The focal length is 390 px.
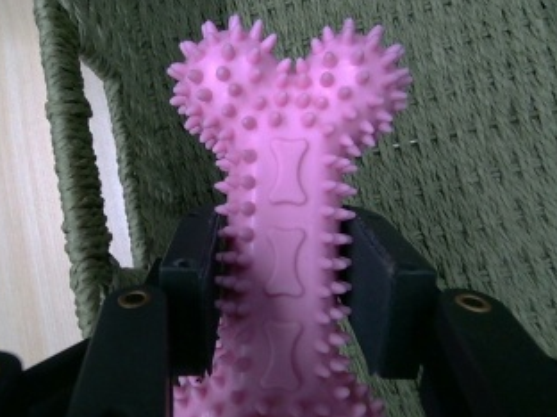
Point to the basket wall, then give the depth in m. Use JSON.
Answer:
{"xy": [70, 154], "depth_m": 0.106}

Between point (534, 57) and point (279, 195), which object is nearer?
point (279, 195)

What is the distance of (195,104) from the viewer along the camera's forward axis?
0.083m

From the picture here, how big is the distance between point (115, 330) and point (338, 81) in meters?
0.062

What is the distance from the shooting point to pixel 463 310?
0.066 meters

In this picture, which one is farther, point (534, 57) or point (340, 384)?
point (534, 57)

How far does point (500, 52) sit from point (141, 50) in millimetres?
203

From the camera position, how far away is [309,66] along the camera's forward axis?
82 mm

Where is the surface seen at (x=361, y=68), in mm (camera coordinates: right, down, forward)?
(17, -29, 81)

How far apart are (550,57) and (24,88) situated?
31.3cm

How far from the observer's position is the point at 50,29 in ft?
0.366

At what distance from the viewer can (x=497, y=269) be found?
0.210m

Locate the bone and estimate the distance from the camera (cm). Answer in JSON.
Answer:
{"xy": [290, 216], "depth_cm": 7.8}

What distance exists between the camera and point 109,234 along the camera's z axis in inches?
4.46

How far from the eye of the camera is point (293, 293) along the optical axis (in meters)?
0.076

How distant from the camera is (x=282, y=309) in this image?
0.247ft

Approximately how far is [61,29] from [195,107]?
7.0 cm

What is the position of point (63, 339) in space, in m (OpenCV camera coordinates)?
(-0.129, 0.079, 0.220)
